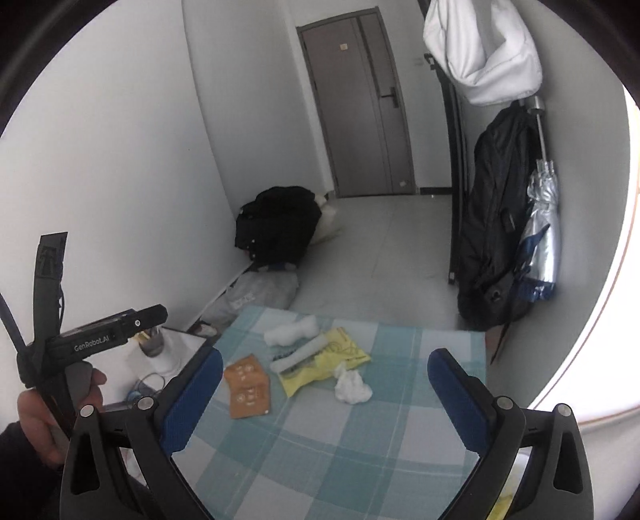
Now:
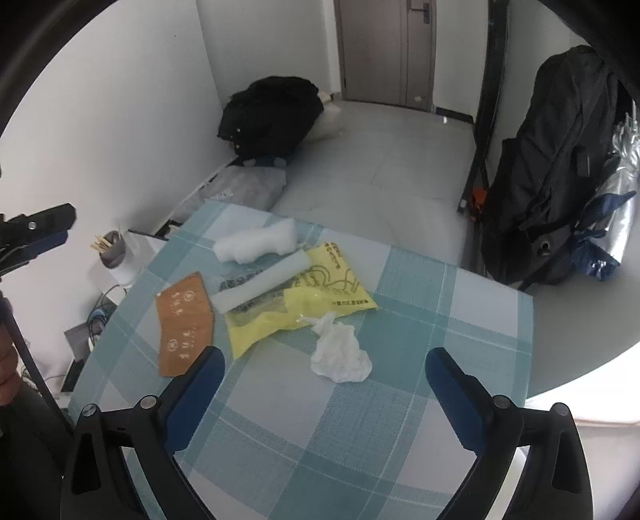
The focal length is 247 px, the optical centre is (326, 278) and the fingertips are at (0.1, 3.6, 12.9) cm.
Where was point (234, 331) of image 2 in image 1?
[286, 382]
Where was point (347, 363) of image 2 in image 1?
[357, 390]
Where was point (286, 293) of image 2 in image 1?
[316, 358]
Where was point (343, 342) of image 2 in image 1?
[352, 378]
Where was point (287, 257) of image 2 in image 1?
[313, 339]
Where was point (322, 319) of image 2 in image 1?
[338, 366]
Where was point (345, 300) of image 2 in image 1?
[351, 357]
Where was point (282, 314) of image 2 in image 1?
[315, 369]
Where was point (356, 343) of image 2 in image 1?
[360, 378]
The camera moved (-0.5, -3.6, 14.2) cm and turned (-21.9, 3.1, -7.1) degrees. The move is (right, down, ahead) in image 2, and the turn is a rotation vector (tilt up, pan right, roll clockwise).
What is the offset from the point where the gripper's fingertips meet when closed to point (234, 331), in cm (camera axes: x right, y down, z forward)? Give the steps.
Same point in image 1: (286, 382)
Lens distortion: too large to triangulate
Depth ≈ 18.5 cm
Right of the camera ≈ -7.3 cm
Down from the camera ≈ 4.2 cm
From the fingertips = (right, down, depth) − fingertips = (-7.3, 4.2, 18.5) − (0.1, 3.6, 12.9) = (-7.4, 0.6, 5.6) cm
Between the fingers? no
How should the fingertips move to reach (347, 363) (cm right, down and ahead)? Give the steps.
Same point in image 1: (357, 390)
Lens distortion: too large to triangulate
Depth ≈ 16.4 cm
Right of the camera ≈ 1.5 cm
Down from the camera ≈ 5.9 cm
From the fingertips = (right, down, depth) − fingertips = (1.5, 5.9, 16.4) − (0.1, 3.6, 12.9) = (1.4, 2.3, 3.5) cm
Between the fingers? no
